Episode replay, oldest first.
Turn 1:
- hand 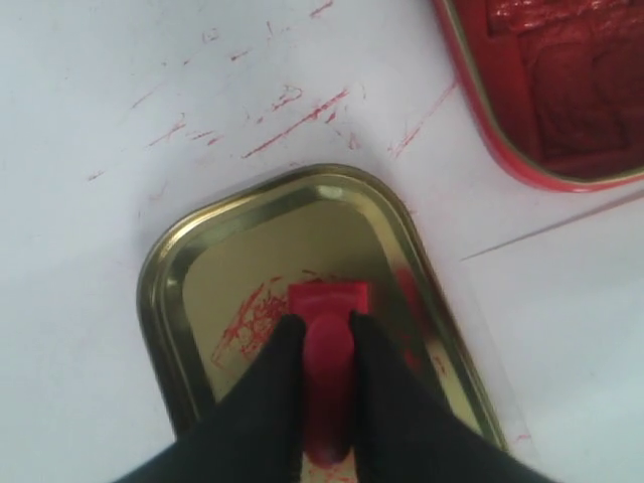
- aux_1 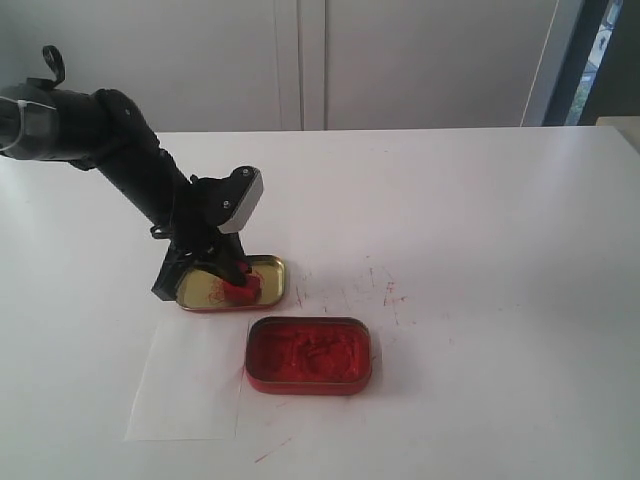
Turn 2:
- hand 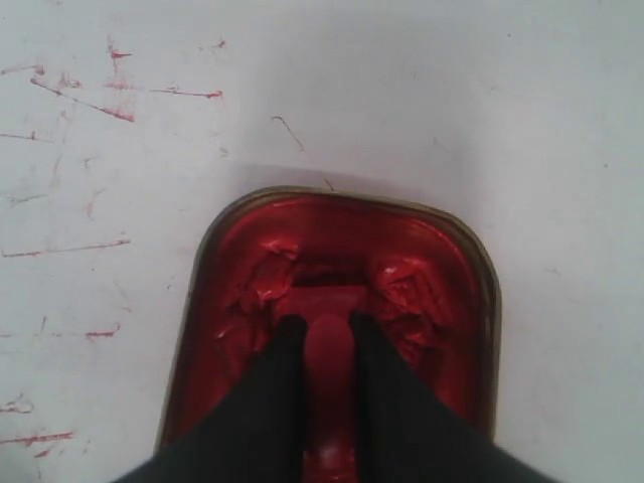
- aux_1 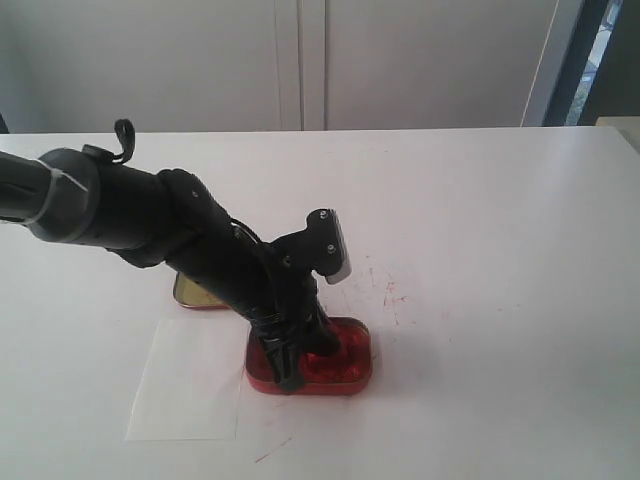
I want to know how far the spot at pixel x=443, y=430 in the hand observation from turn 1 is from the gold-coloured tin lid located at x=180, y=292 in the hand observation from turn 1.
approximately 10.5cm
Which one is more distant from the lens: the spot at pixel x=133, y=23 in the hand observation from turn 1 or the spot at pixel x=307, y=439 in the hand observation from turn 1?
the spot at pixel x=133, y=23 in the hand observation from turn 1
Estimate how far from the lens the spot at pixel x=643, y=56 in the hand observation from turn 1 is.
approximately 13.3cm
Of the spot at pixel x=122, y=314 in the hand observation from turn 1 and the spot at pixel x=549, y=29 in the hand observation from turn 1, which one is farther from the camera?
the spot at pixel x=122, y=314 in the hand observation from turn 1
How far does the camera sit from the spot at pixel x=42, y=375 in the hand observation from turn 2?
approximately 15.2cm
